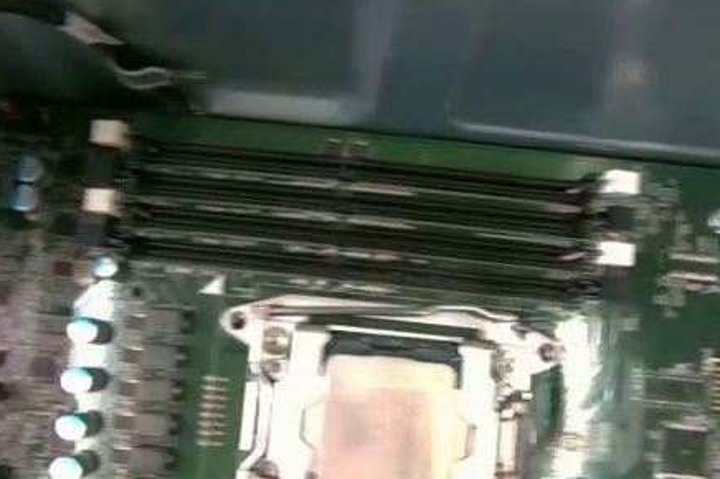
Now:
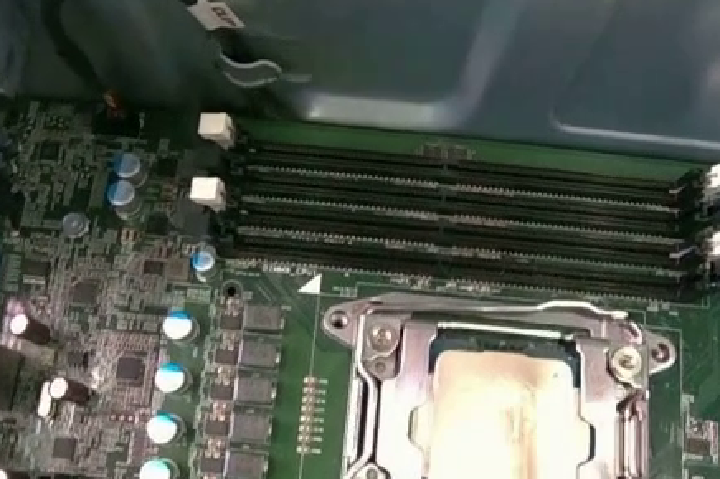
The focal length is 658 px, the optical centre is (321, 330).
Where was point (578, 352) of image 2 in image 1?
[463, 355]
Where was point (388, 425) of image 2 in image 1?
[280, 423]
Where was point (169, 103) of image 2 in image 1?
[70, 99]
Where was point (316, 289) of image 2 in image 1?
[218, 290]
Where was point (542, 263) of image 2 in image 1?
[437, 264]
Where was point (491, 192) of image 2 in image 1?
[389, 192]
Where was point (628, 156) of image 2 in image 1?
[533, 150]
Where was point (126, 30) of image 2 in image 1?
[6, 44]
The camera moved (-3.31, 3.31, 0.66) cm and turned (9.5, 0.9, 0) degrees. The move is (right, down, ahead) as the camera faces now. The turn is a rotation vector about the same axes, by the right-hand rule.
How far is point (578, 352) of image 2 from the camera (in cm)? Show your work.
Same point in image 1: (463, 355)
Lens distortion: small
Without the rotation = (463, 355) rotated by (-9.5, -0.9, 0) degrees = (455, 466)
Parallax in x = 455 - 578 = -123 px
Pixels from centre = 455 - 321 = 134 px
Depth = (focal length * move right - pixels from centre * move ahead) / parallax = (658 * (-3.31) - 134 * 0.66) / (-123) = (-2177.98 - 88.44) / (-123) = -2266.42 / (-123) = 18.4 cm
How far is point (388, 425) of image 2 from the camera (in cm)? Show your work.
Same point in image 1: (280, 423)
Lens distortion: small
Without the rotation = (280, 423) rotated by (-9.5, -0.9, 0) degrees = (268, 538)
Parallax in x = 268 - 388 = -120 px
Pixels from centre = 268 - 321 = -53 px
Depth = (focal length * move right - pixels from centre * move ahead) / parallax = (658 * (-3.31) - (-53) * 0.66) / (-120) = (-2177.98 - (-34.98)) / (-120) = -2143 / (-120) = 17.9 cm
